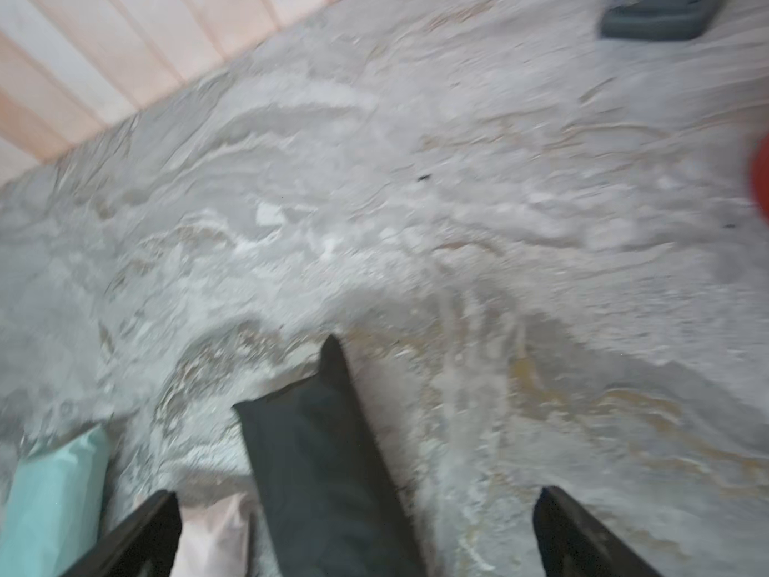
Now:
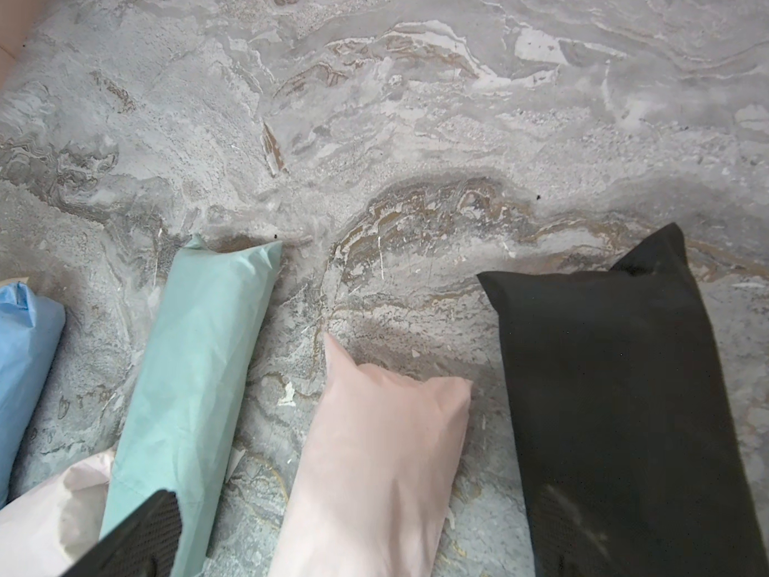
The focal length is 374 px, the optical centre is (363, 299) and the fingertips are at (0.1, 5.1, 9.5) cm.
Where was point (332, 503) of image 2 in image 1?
out of view
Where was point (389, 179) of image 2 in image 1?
[188, 340]
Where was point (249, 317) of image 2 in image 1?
[76, 503]
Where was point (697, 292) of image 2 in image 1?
[349, 378]
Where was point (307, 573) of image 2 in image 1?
out of view
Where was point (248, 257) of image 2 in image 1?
[69, 449]
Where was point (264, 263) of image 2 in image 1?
[85, 449]
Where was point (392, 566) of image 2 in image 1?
out of view
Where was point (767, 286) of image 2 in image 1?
[413, 350]
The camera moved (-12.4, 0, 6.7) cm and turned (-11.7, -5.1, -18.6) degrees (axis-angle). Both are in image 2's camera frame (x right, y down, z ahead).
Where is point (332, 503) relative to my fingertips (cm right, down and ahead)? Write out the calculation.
In image 1: out of view, so can't triangulate
Depth by eye ≈ 15.5 cm
Right of the camera ≈ -1.3 cm
Down from the camera ≈ 7.9 cm
From the fingertips = (right, down, depth) - fingertips = (-1.3, 7.9, 15.5) - (0.1, 5.1, 9.5) = (-1.4, 2.8, 6.0) cm
Between the fingers? no
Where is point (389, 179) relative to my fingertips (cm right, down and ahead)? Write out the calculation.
In image 1: (188, 340)
Lens distortion: small
Without the rotation = (188, 340) rotated by (11.7, 5.1, 18.6) degrees = (233, 213)
Shift in x = 233 - 389 = -156 px
Pixels from centre = 233 - 363 = -130 px
Depth = (focal length * move right - pixels from centre * move ahead) / shift = (374 * (-12.4) - (-130) * 6.7) / (-156) = (-4637.6 - (-871)) / (-156) = -3766.6 / (-156) = 24.1 cm
Right of the camera ≈ 1.7 cm
Down from the camera ≈ -7.2 cm
From the fingertips = (right, down, depth) - fingertips = (1.7, -7.2, 24.1) - (0.1, 5.1, 9.5) = (1.6, -12.3, 14.6) cm
Between the fingers? no
